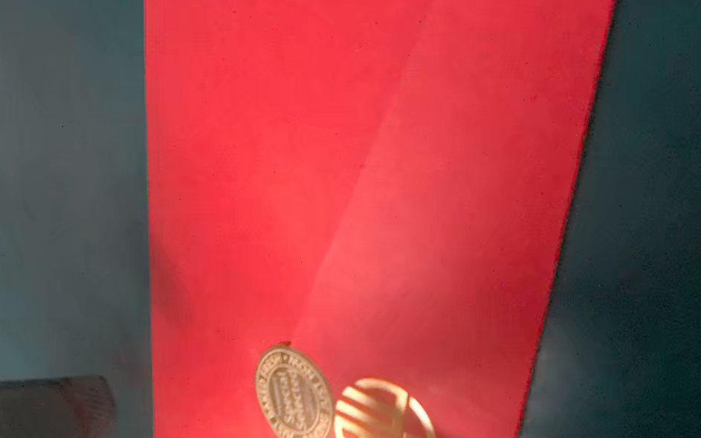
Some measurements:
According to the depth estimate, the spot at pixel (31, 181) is 17.7 cm from the camera.
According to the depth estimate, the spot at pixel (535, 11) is 7.9 cm from the camera.
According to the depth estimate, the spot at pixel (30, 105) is 17.0 cm from the camera.
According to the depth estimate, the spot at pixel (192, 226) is 13.2 cm from the camera.
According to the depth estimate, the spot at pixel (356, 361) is 10.8 cm from the camera.
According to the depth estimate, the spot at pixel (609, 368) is 7.9 cm from the camera.
